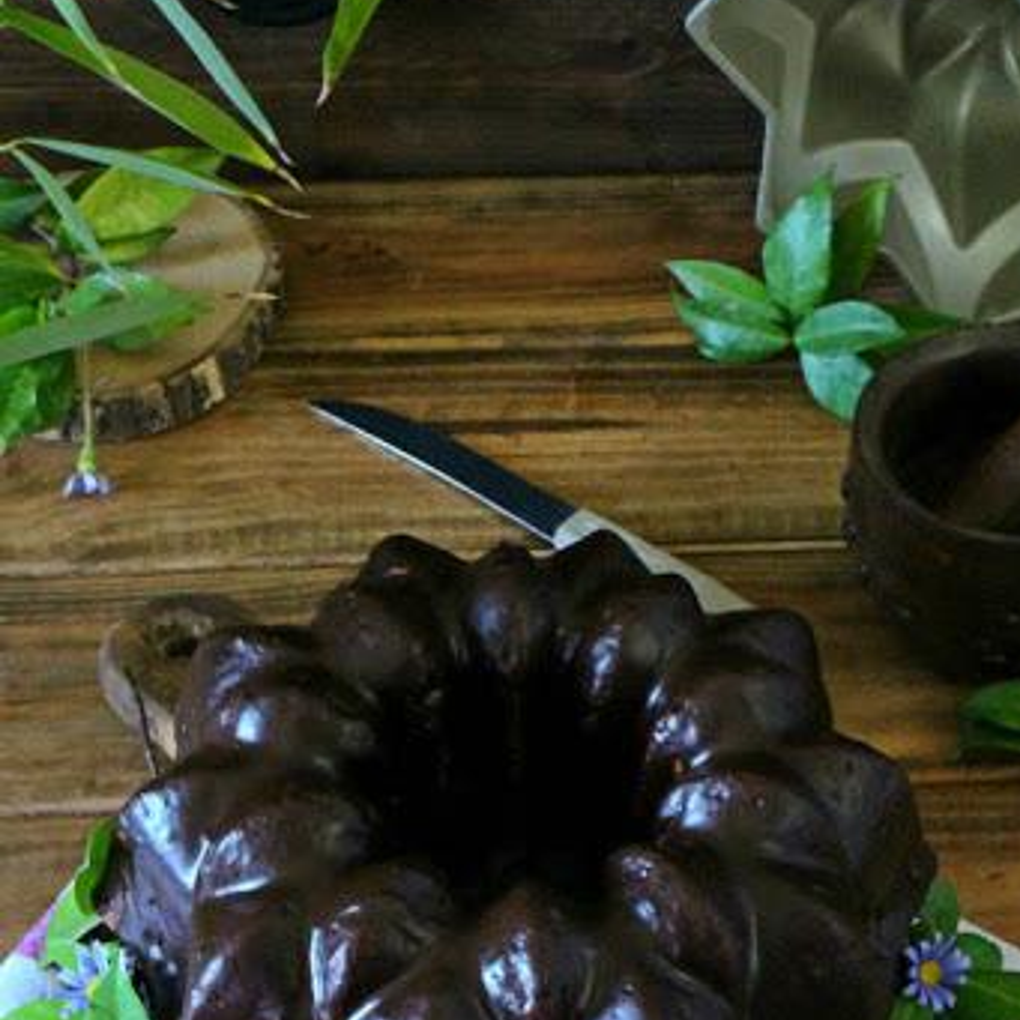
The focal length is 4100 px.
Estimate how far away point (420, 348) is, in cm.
136.8
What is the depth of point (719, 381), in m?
1.363
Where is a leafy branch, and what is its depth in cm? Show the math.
Location: (806, 297)
Edge pixels: (674, 306), (949, 318)
Apparent size = sqrt((949 - 674)^2 + (318 - 306)^2) = 275 px
True size: about 9.0 cm
Depth = focal length * true size / apparent size = 4100 * 9.0 / 275 = 134.2 cm
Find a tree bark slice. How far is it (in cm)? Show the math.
Location: (201, 345)
Edge pixels: (121, 441), (258, 216)
Apparent size = sqrt((258 - 121)^2 + (441 - 216)^2) = 263 px
True size: about 8.6 cm
Depth = focal length * true size / apparent size = 4100 * 8.6 / 263 = 134.1 cm
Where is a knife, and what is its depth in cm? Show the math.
Location: (507, 492)
Edge pixels: (315, 402), (746, 608)
Apparent size = sqrt((746 - 315)^2 + (608 - 402)^2) = 478 px
True size: about 15.2 cm
Depth = focal length * true size / apparent size = 4100 * 15.2 / 478 = 130.4 cm
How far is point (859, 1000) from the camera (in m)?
1.040
